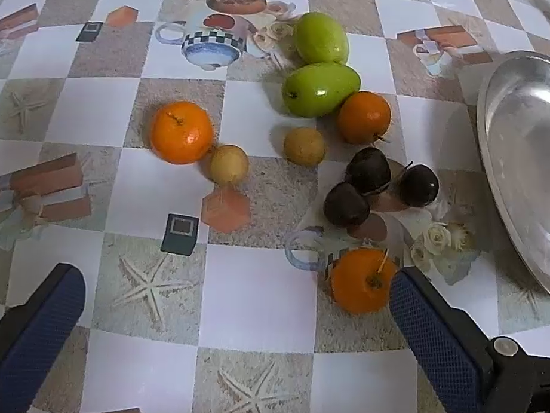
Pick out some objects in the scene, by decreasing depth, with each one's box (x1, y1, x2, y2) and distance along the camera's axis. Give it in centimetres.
green fruit: [294, 11, 349, 63]; 25.0 cm
green fruit: [282, 62, 361, 118]; 23.0 cm

